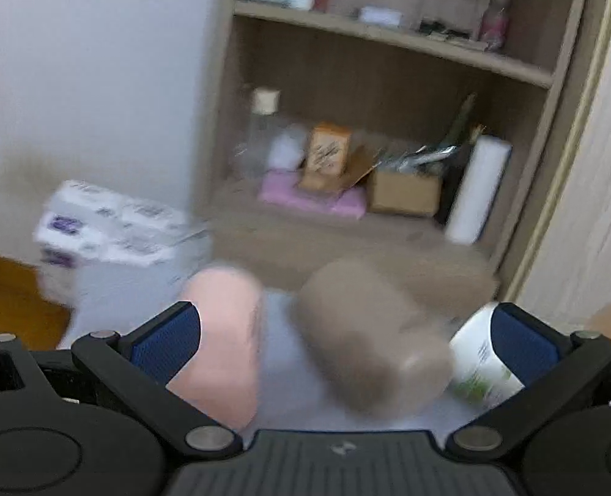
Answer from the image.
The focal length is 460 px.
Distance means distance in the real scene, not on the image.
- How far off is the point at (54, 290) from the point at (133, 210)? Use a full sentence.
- The point at (133, 210) and the point at (54, 290) sit about 25.2 cm from each other.
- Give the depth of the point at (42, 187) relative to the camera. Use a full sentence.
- The camera is separated from the point at (42, 187) by 106.9 cm.
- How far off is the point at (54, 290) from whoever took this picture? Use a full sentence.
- From the lens, the point at (54, 290) is about 86.1 cm away.
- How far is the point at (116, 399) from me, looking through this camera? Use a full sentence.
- In camera coordinates, the point at (116, 399) has a depth of 7.5 cm.
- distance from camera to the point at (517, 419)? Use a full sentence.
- Along the camera's viewing axis, the point at (517, 419) is 6.4 cm out.
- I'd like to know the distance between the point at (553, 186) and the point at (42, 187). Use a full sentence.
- A straight line from the point at (553, 186) to the point at (42, 187) would be 117.0 cm long.
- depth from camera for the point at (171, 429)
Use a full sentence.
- Seen from the camera, the point at (171, 429) lies at a depth of 6.7 cm.
